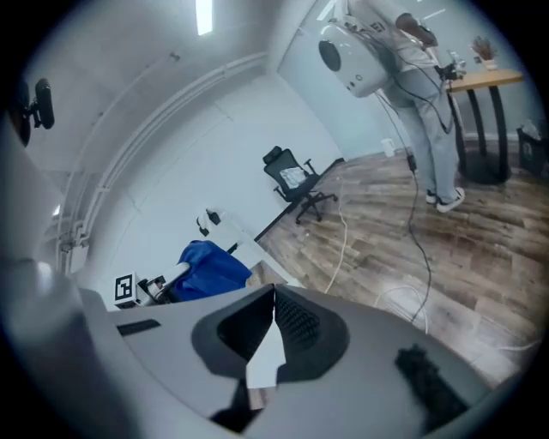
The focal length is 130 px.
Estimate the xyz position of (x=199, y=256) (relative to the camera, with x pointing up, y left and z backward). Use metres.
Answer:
(-0.088, 0.182, -0.269)

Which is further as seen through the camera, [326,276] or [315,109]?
[315,109]

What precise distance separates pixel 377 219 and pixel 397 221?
18.7 centimetres

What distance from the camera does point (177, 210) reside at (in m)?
1.99

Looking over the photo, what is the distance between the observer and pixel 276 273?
4.504 feet

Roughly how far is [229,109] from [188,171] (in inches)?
55.56

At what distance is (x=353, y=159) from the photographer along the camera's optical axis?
2.28 metres

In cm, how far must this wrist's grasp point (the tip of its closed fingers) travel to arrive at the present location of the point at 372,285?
87.2

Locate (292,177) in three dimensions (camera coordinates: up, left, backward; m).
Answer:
(0.602, -0.212, -1.776)

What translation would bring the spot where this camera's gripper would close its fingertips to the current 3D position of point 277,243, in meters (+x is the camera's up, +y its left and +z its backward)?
(-0.309, -0.012, -1.770)

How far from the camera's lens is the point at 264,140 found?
86.74 inches

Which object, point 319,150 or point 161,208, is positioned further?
point 319,150

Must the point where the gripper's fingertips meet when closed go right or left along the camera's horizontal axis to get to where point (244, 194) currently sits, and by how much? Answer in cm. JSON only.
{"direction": "left", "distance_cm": 58.2}

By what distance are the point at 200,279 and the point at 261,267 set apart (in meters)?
1.52

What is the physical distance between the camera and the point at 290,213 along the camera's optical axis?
240.7cm

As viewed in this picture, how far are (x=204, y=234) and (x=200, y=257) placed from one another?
2172 millimetres

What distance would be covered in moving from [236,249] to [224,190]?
1933mm

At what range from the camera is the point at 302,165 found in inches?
96.97

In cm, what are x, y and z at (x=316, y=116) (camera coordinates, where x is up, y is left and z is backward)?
(209.1, -80.4, -214.2)

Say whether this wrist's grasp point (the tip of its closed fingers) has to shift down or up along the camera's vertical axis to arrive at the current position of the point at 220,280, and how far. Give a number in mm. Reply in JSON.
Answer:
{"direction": "down", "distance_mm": 89}

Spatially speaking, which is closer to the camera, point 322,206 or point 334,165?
point 322,206

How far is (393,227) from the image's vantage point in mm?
797

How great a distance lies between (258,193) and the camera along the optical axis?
7.742 feet

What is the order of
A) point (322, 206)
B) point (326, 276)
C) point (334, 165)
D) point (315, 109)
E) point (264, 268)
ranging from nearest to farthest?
point (326, 276)
point (264, 268)
point (322, 206)
point (315, 109)
point (334, 165)

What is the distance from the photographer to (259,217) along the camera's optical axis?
2.44 m

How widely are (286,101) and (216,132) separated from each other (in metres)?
1.55

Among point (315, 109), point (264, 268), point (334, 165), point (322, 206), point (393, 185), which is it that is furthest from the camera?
point (334, 165)
